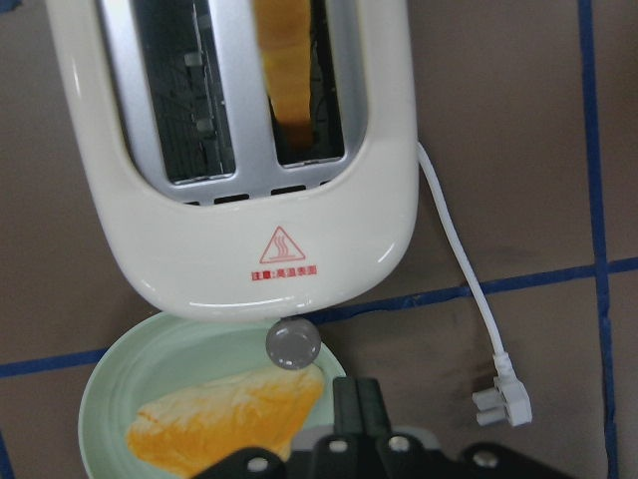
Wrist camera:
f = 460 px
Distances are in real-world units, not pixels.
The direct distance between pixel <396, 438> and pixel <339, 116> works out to 12 centimetres.
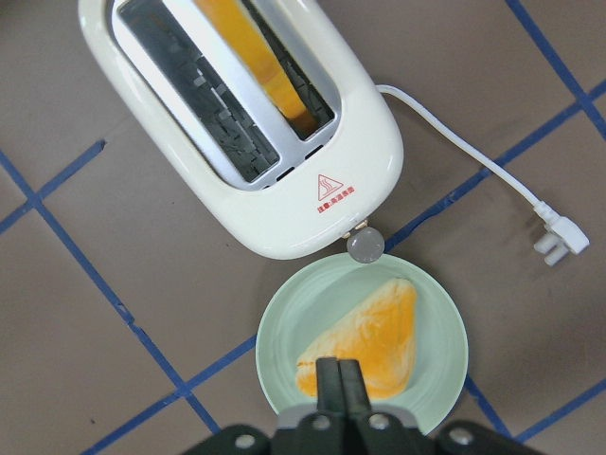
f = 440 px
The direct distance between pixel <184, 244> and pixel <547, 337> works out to 37 centimetres.
